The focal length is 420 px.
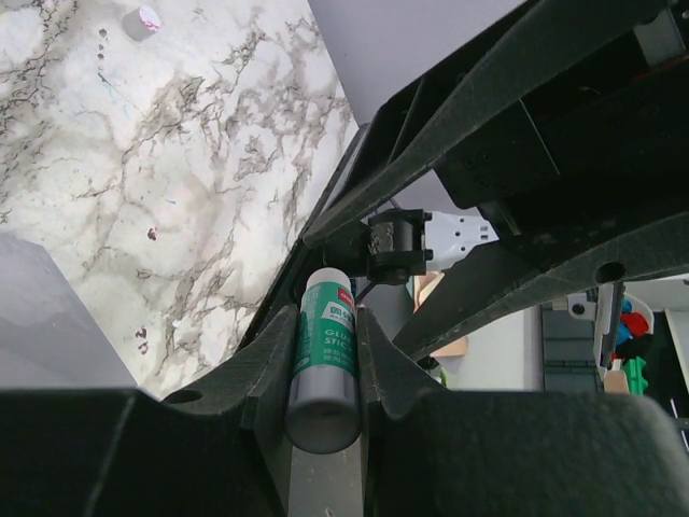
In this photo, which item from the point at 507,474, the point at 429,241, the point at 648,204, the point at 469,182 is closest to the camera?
the point at 507,474

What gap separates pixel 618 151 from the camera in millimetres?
139

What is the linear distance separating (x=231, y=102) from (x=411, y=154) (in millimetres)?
370

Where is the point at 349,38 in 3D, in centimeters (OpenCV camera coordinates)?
(0.2, -35.2, 65.4)

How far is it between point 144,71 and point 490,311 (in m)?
0.35

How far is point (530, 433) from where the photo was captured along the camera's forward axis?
1.22 inches

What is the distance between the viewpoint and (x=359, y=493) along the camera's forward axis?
612 mm

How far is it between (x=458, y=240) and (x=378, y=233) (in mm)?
93

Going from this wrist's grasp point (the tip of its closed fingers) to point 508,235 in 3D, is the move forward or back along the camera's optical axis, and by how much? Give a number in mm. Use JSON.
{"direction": "forward", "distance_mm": 37}

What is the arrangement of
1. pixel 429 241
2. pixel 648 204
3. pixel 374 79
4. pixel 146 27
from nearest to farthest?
pixel 648 204, pixel 146 27, pixel 429 241, pixel 374 79

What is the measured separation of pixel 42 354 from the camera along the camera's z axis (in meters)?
0.25

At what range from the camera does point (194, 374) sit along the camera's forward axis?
0.37 m

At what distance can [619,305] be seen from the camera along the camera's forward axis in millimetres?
651

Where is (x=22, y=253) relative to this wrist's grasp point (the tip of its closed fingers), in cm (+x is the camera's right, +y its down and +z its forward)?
(-18.4, -2.5, 9.5)

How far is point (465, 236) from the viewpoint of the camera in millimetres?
485

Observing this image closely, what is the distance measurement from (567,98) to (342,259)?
41.3cm

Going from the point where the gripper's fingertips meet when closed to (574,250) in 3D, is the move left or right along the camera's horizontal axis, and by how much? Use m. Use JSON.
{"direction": "right", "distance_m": 0.083}

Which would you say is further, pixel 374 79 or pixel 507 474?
pixel 374 79

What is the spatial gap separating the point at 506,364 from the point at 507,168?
9.052ft

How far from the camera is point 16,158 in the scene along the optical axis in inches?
10.20

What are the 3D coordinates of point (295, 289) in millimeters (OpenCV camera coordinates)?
(-63, 30, 505)

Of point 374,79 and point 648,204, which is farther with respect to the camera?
point 374,79

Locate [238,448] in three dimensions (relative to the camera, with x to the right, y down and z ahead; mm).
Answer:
(-17, 29, 65)

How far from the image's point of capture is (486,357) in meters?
2.73

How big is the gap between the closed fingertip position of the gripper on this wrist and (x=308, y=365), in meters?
0.04

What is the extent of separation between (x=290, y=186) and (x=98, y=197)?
25.2 cm

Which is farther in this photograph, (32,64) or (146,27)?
(146,27)
